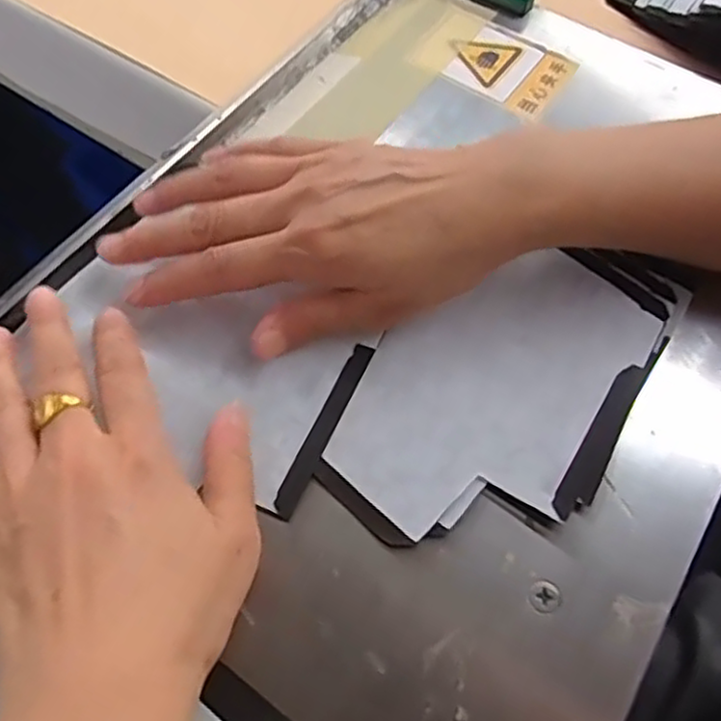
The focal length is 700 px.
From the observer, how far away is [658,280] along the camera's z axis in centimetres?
33.3

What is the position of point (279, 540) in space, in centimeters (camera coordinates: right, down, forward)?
(-3.1, 6.9, 26.8)

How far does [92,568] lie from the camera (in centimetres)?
21.6

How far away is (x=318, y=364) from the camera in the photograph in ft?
0.986

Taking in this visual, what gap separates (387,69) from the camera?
1.316 feet

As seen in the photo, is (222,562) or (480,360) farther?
(480,360)

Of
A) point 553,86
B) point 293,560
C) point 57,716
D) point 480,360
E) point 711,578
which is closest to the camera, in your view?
point 57,716

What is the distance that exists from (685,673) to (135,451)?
1.212ft

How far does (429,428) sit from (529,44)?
260 mm

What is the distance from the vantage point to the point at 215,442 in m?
0.265

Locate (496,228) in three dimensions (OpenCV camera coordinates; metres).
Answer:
(0.055, -0.053, 0.284)

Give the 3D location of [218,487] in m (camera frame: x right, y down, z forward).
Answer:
(-0.051, 0.046, 0.253)

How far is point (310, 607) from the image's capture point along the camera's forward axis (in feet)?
0.848

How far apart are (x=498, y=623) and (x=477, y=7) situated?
14.12 inches

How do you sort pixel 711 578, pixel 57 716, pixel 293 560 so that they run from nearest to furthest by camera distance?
pixel 57 716 < pixel 293 560 < pixel 711 578

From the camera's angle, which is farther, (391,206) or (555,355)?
(555,355)

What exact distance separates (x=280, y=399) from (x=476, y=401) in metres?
0.082

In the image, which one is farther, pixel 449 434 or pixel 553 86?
pixel 553 86

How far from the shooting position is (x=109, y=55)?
23.02 inches

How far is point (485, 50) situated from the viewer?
414mm

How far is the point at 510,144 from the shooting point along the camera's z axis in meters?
0.284

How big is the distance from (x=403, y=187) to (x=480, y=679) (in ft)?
0.617
